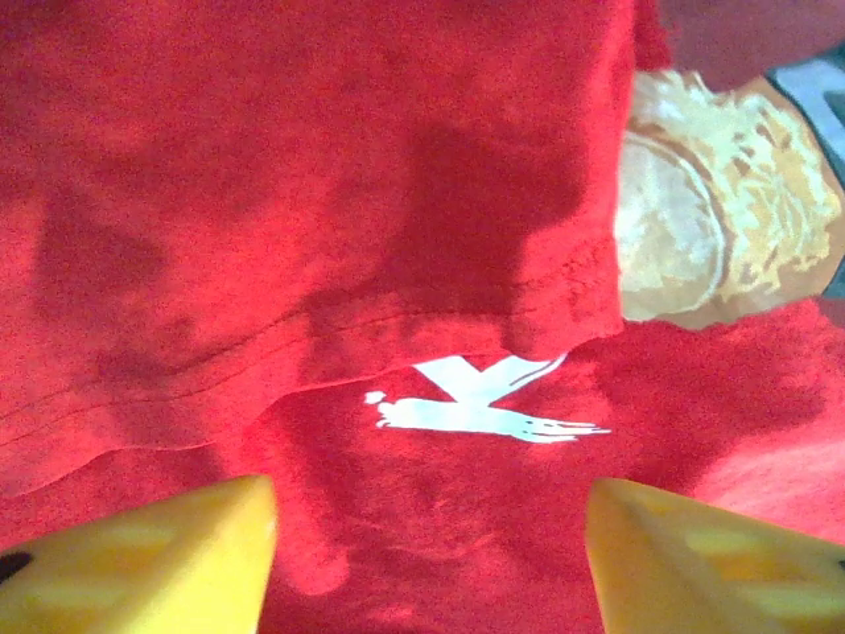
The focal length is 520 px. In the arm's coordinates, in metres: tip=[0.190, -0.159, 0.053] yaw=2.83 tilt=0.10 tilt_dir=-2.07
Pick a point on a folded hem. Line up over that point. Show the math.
Folded hem: pixel (398, 318)
Where the gripper would land: (427, 384)
Error right in the picture ≈ -0.008 m
Error up in the picture ≈ 0.021 m
Picture right, in the arm's axes = (cos(yaw), sin(yaw)) = (cos(2.83), sin(2.83)) = (-0.952, 0.307)
Picture up, in the arm's axes = (-sin(yaw), cos(yaw)) = (-0.307, -0.952)
Move = error right · picture right + error up · picture up = -0.008 · (-0.952, 0.307) + 0.021 · (-0.307, -0.952) = (0.001, -0.022) m
New position = tip + move = (0.190, -0.159) + (0.001, -0.022) = (0.191, -0.181) m
Length of the move = √(0.001² + (-0.022)²) = 0.022 m
Lined up already (within 0.02 m)? 0.022 ≥ 0.02, so no
